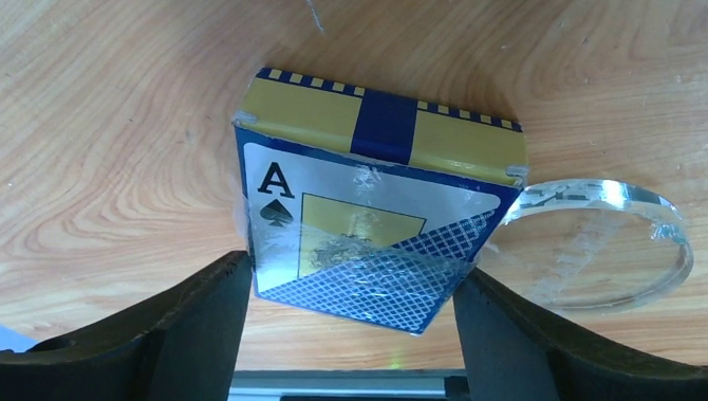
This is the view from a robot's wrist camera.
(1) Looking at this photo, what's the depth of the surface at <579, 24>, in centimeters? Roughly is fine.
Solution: ~9 centimeters
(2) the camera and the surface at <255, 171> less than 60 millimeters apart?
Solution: nope
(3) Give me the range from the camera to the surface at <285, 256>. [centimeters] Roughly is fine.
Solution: ~14 centimeters
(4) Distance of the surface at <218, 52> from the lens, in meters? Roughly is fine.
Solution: ~0.11 meters
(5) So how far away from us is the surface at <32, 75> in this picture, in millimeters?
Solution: ~129 millimeters
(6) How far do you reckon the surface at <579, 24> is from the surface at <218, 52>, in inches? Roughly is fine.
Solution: ~3 inches
